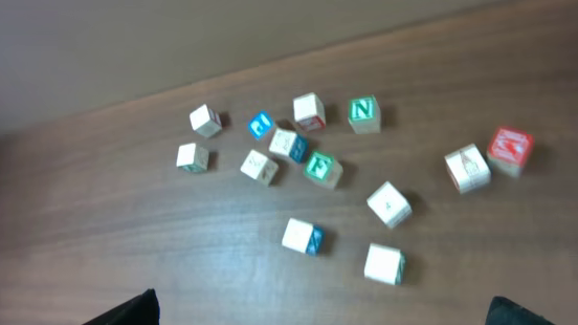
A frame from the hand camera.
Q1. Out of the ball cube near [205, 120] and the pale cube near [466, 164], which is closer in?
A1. pale cube

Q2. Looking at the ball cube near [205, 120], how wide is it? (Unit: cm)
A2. 4.1

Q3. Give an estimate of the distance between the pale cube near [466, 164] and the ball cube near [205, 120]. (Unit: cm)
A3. 34.5

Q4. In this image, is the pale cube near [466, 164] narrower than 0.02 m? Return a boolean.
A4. false

